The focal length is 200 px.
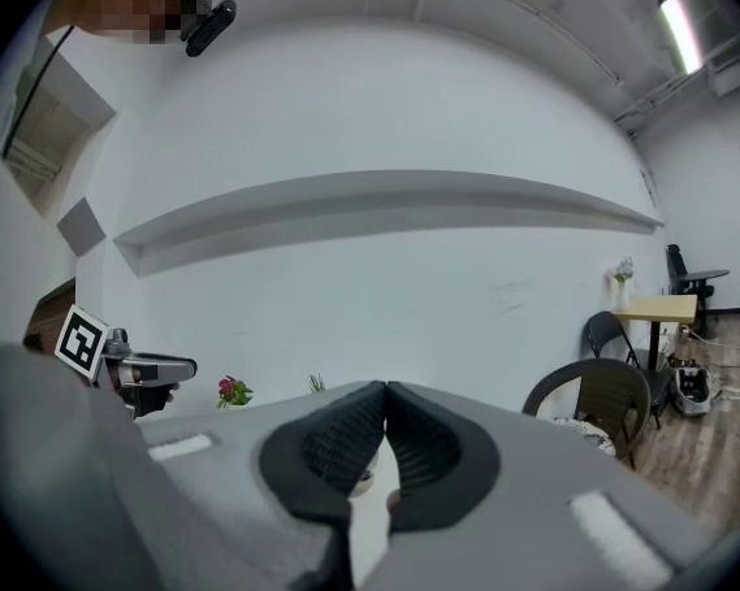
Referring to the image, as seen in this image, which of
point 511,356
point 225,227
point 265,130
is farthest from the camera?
point 511,356

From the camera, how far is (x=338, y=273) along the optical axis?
0.684m

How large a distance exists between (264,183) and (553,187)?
1.208 meters

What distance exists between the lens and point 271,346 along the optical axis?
0.660 m

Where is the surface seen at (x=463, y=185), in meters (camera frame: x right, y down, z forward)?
(0.365, -0.436, 0.654)

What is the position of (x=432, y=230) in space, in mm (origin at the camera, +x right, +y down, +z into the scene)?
(242, -253, 715)

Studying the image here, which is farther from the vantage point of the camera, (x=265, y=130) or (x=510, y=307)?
(x=510, y=307)

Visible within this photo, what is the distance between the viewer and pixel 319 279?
67.9cm

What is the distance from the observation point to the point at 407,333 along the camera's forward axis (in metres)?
0.696

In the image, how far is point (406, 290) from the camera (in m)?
0.700

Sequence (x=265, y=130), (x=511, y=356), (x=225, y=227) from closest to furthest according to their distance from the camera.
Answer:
(x=265, y=130)
(x=225, y=227)
(x=511, y=356)

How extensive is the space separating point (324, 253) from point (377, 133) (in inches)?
18.27

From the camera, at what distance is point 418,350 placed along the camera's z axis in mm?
697

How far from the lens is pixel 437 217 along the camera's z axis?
28.30 inches

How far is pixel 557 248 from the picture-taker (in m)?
0.770

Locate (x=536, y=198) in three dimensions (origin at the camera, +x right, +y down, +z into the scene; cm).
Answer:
(86.2, -50.4, 74.7)

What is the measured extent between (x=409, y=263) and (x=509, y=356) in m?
0.608

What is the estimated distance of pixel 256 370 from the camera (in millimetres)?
653

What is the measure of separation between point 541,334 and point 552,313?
0.129 meters

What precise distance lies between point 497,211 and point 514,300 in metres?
0.418

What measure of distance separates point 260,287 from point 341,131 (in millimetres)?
609

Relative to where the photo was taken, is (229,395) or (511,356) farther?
(511,356)
